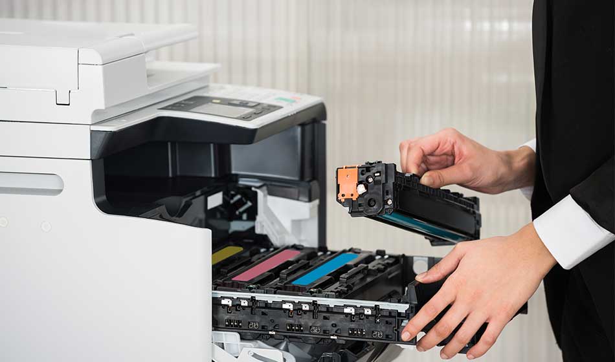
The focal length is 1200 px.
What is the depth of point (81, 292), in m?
1.536
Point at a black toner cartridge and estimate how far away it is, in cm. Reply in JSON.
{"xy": [408, 203], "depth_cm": 150.7}
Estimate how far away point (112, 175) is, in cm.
179.1
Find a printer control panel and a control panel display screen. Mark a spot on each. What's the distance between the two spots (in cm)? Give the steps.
Printer control panel: pixel (223, 107), depth ≈ 171.8 cm
Control panel display screen: pixel (221, 110), depth ≈ 169.8 cm
Gap in the image plane ≈ 0.5 cm
Depth gap = 171.8 − 169.8 = 2.0 cm
Total distance = √(gap in the image plane² + depth gap²) = √(0.5² + 2.0²) = 2.1 cm
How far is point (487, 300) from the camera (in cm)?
143.8
